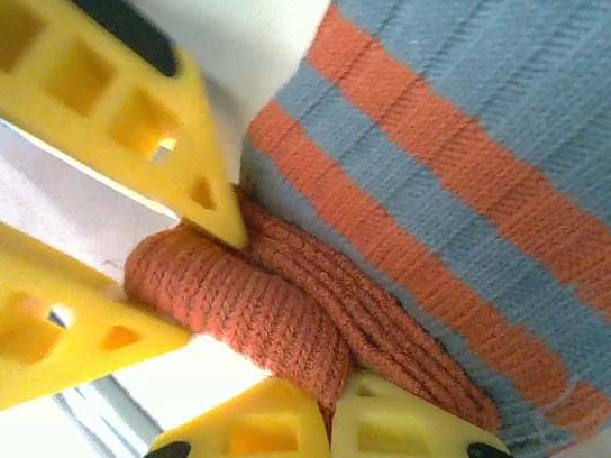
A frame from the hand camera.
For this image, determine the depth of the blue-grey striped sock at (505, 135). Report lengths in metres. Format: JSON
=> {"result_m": 0.07}
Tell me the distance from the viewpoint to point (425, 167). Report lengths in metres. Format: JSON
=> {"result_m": 0.08}
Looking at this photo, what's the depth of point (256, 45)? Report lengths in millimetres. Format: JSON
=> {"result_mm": 99}
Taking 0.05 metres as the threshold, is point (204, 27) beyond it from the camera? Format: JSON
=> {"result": true}
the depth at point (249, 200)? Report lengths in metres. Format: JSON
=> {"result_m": 0.10}
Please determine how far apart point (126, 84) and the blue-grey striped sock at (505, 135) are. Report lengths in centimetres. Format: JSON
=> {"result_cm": 6}
